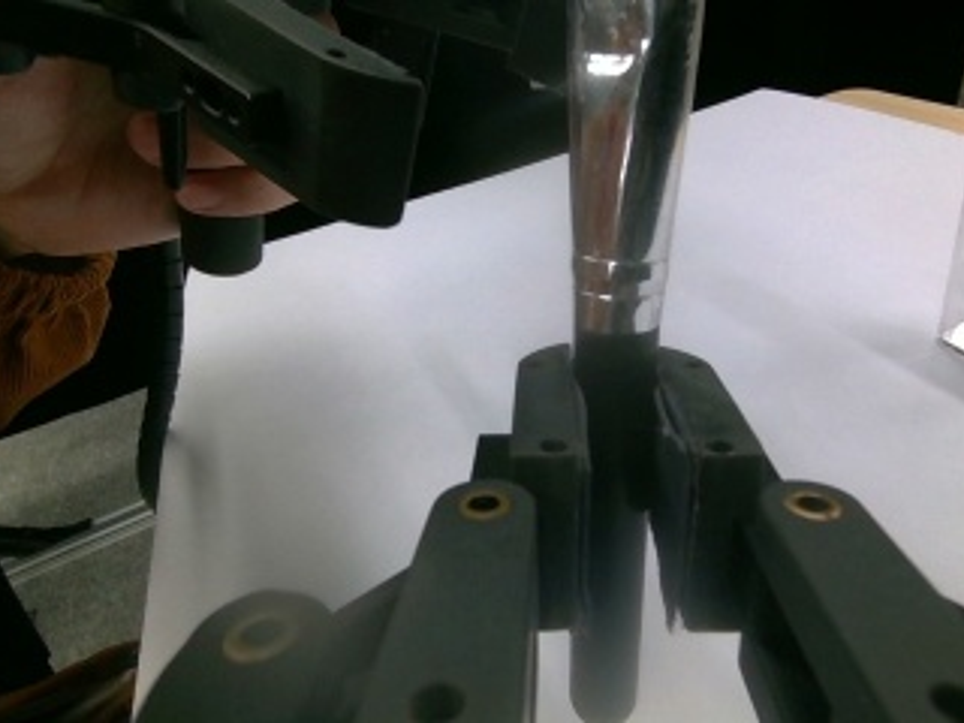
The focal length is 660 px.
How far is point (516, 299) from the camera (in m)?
0.352
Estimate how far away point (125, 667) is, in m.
0.352
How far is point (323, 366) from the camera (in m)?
0.332
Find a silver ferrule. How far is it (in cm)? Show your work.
Pixel: (619, 173)
Edges: (570, 164), (679, 168)
Size in the image = √((679 − 570)² + (168 − 164)²) = 109 px
True size ≈ 1.2 cm
Depth = focal length × true size ÷ size in the image = 660 × 1.2 ÷ 109 = 7.3 cm
